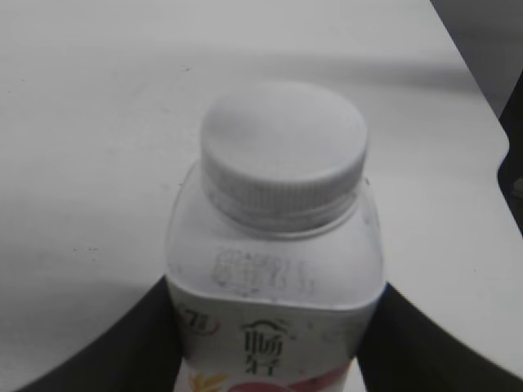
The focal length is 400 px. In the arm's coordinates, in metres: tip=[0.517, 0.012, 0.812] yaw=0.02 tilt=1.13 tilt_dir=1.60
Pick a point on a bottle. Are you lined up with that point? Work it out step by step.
Bottle: at (276, 277)
Going straight down, the gripper lands at: (270, 301)
Error right in the picture ≈ 0.001 m
Error up in the picture ≈ -0.012 m, ignoring height (the point only appears above the landing spot because of the viewpoint)
Picture right, in the arm's axes = (cos(yaw), sin(yaw)) = (cos(0.02), sin(0.02)) = (1.000, 0.020)
Picture up, in the arm's axes = (-sin(yaw), cos(yaw)) = (-0.020, 1.000)
Move = error right × picture right + error up × picture up = 0.001 × (1.000, 0.020) + (-0.012) × (-0.020, 1.000) = (0.001, -0.012) m
Goal = tip + move = (0.517, 0.012) + (0.001, -0.012) = (0.518, 0.000) m
Distance to move = √(0.001² + (-0.012)²) = 0.012 m
Lined up (within 0.02 m)? 0.012 < 0.02, so yes
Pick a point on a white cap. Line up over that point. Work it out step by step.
White cap: at (283, 144)
Going straight down, the gripper lands at: (270, 301)
Error right in the picture ≈ 0.002 m
Error up in the picture ≈ 0.007 m
Picture right, in the arm's axes = (cos(yaw), sin(yaw)) = (cos(0.02), sin(0.02)) = (1.000, 0.020)
Picture up, in the arm's axes = (-sin(yaw), cos(yaw)) = (-0.020, 1.000)
Move = error right × picture right + error up × picture up = 0.002 × (1.000, 0.020) + 0.007 × (-0.020, 1.000) = (0.002, 0.007) m
Goal = tip + move = (0.517, 0.012) + (0.002, 0.007) = (0.519, 0.019) m
Distance to move = √(0.002² + 0.007²) = 0.007 m
Lined up to begin with (within 0.02 m)? 0.007 < 0.02, so yes
